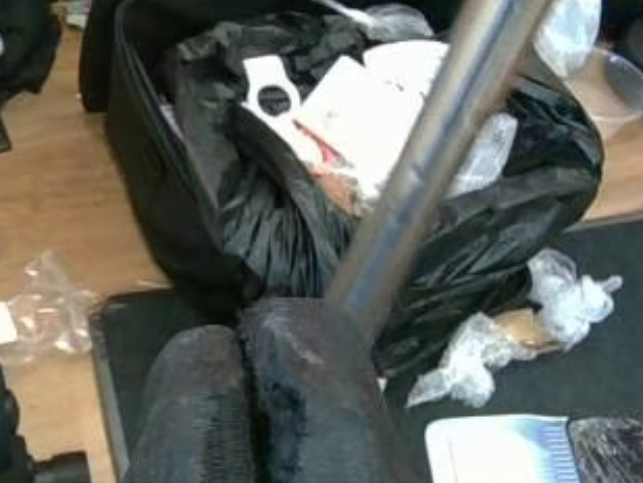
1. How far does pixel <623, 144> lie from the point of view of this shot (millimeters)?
1260 millimeters
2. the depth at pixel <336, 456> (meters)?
0.070 meters
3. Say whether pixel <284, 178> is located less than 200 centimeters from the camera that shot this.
yes
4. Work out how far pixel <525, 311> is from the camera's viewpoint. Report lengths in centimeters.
101.7 centimeters
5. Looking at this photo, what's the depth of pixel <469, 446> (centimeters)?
91.5 centimeters
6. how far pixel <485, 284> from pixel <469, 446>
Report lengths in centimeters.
17.1 centimeters
